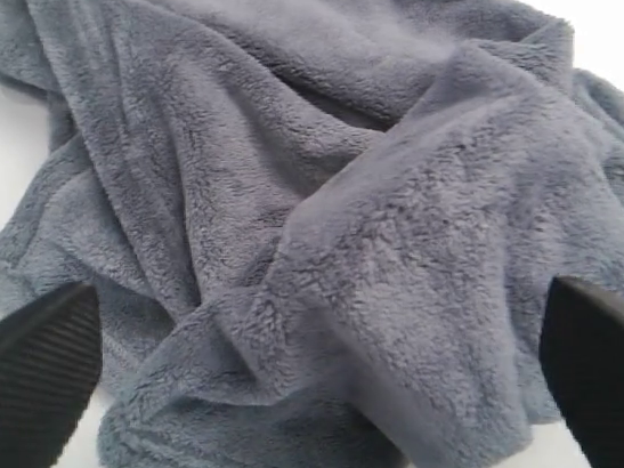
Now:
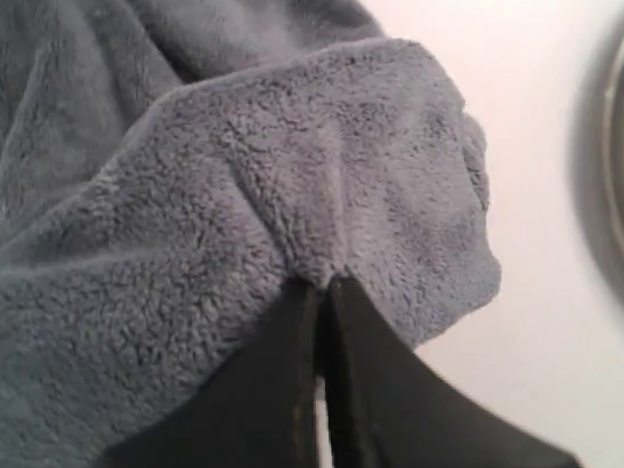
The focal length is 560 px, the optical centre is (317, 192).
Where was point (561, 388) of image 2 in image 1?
out of view
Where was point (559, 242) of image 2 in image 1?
out of view
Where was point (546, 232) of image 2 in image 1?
out of view
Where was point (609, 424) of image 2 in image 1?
out of view
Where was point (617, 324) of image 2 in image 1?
out of view
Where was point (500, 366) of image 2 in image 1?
out of view
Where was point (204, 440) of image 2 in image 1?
on the gripper
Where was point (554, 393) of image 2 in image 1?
out of view
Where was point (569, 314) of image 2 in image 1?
out of view
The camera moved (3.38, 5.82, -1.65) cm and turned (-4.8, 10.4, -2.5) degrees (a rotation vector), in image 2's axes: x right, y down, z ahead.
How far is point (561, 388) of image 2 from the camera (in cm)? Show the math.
In image 1: out of view, so can't triangulate
Estimated depth ≈ 29.1 cm
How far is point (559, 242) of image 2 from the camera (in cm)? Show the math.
In image 1: out of view, so can't triangulate
Estimated depth ≈ 29.6 cm
